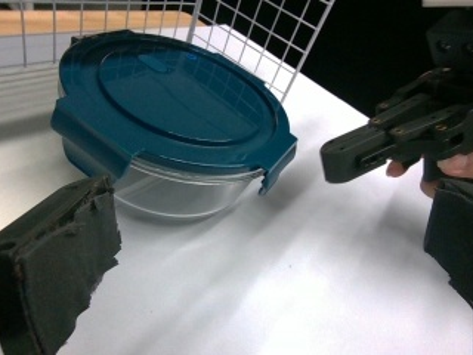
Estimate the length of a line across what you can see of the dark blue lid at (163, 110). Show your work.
Actual size ~ 13.7 cm
Edges: (64, 96), (288, 128)
Apparent size = sqrt((288 - 64)**2 + (128 - 96)**2) = 226 px
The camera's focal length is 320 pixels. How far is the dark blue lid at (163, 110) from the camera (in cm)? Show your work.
Depth = focal length * actual size / apparent size = 320 * 13.7 / 226 = 19.4 cm
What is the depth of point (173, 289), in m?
0.197
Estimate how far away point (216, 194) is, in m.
0.195
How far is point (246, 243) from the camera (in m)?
0.244
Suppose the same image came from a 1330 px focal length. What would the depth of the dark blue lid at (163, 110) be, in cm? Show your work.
Depth = focal length * actual size / apparent size = 1330 * 13.7 / 226 = 80.6 cm
